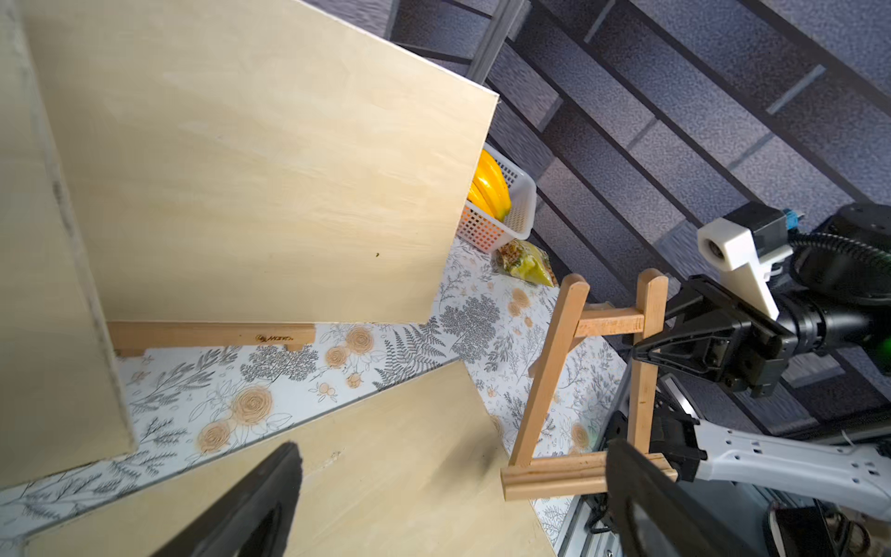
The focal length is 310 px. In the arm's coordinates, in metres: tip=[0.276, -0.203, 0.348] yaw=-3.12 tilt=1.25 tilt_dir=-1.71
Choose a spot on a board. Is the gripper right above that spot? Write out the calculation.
Board: pixel (270, 149)
Going straight down, the gripper lands at: (312, 544)
Gap right in the image ≈ -0.132 m
Gap up in the image ≈ 0.244 m
Image right, in the arm's axes = (cos(yaw), sin(yaw)) = (cos(-3.12), sin(-3.12)) = (-1.000, -0.022)
Image up, in the arm's axes = (-sin(yaw), cos(yaw)) = (0.022, -1.000)
Move = gap right × image right + gap up × image up = -0.132 × (-1.000, -0.022) + 0.244 × (0.022, -1.000) = (0.137, -0.241) m
New position = tip + move = (0.276, -0.203) + (0.137, -0.241) = (0.413, -0.444) m
Length of the move = √(0.137² + (-0.241)²) = 0.277 m
Lined up (within 0.02 m)? 0.277 ≥ 0.02, so no
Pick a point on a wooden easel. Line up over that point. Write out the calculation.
Wooden easel: pixel (533, 478)
Going straight down, the gripper lands at: (312, 544)
Gap right in the image ≈ 0.202 m
Gap up in the image ≈ 0.051 m
Image right, in the arm's axes = (cos(yaw), sin(yaw)) = (cos(-3.12), sin(-3.12)) = (-1.000, -0.022)
Image up, in the arm's axes = (-sin(yaw), cos(yaw)) = (0.022, -1.000)
Move = gap right × image right + gap up × image up = 0.202 × (-1.000, -0.022) + 0.051 × (0.022, -1.000) = (-0.201, -0.055) m
New position = tip + move = (0.276, -0.203) + (-0.201, -0.055) = (0.075, -0.258) m
Length of the move = √((-0.201)² + (-0.055)²) = 0.208 m
Lined up already (within 0.02 m)? 0.208 ≥ 0.02, so no
